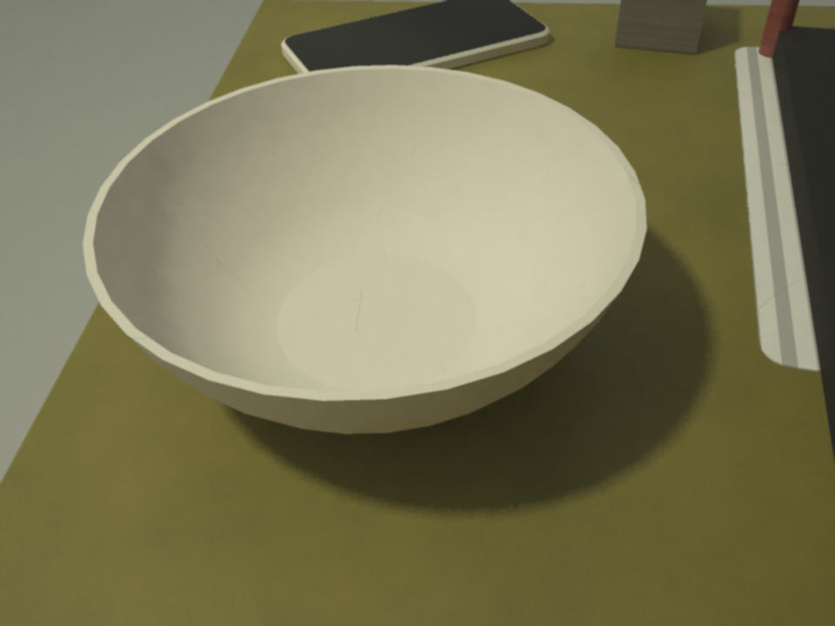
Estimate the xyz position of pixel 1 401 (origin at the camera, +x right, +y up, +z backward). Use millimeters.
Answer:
(-660, -140, -1335)

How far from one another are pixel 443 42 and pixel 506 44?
0.114 feet

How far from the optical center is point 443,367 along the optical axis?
28.9 cm

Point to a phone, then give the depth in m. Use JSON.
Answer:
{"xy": [420, 37], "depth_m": 0.467}

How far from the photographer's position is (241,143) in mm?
327

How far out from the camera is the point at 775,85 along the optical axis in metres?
0.433

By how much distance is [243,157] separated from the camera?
32.8 cm

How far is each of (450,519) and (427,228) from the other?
5.17 inches

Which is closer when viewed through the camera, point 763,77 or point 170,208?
point 170,208

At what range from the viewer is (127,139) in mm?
1907

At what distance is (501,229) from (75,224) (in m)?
1.533

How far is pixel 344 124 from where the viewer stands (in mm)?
341

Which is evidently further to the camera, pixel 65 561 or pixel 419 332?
pixel 419 332

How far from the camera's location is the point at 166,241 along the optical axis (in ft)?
0.978

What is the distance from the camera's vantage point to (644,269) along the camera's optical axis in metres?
0.331

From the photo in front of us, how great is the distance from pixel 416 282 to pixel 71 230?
4.951 feet

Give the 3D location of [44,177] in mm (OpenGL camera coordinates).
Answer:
(-798, 290, -1801)

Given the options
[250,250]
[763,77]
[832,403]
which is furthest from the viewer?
[763,77]
